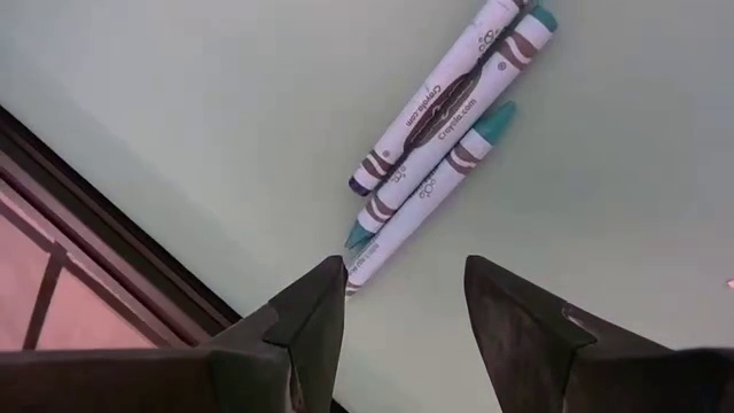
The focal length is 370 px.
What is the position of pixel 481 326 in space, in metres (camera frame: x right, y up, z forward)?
(0.028, -0.029, 0.094)

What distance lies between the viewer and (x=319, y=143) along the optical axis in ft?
0.416

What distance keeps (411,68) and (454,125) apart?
0.023m

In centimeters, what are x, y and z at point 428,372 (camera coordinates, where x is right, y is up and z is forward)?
(2.2, -6.2, 14.3)

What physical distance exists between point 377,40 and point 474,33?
1.14 inches

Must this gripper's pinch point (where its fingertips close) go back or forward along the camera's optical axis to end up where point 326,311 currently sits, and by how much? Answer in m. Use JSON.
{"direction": "back", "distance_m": 0.030}

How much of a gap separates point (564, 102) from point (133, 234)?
17.3cm

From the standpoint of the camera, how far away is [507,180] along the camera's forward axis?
112mm

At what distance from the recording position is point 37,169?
0.163 metres

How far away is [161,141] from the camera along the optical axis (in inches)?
5.79

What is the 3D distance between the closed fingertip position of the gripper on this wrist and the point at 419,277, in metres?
0.023

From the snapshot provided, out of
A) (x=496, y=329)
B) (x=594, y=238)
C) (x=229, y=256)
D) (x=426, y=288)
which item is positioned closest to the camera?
(x=496, y=329)

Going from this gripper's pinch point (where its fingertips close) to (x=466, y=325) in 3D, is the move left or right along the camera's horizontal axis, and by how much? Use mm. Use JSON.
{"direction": "right", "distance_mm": 24}

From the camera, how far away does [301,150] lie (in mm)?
130

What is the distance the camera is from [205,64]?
131 mm

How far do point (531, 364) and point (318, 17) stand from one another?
11.0 cm

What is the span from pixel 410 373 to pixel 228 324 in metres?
0.079

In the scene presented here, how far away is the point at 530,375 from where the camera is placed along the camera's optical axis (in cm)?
7.1

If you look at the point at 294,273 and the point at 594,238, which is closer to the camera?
the point at 594,238

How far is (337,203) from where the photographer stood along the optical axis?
13.1cm

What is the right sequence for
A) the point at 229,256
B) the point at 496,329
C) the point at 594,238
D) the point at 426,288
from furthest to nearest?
the point at 229,256 > the point at 426,288 > the point at 594,238 > the point at 496,329

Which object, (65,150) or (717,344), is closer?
(717,344)

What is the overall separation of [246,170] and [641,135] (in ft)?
0.415

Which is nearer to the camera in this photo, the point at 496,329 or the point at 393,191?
the point at 496,329

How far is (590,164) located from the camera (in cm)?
10.5

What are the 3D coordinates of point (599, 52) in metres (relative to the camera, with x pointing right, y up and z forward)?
(0.060, 0.041, 0.096)

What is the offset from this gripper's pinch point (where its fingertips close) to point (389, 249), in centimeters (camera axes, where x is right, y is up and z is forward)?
(-0.4, 0.6, 1.4)
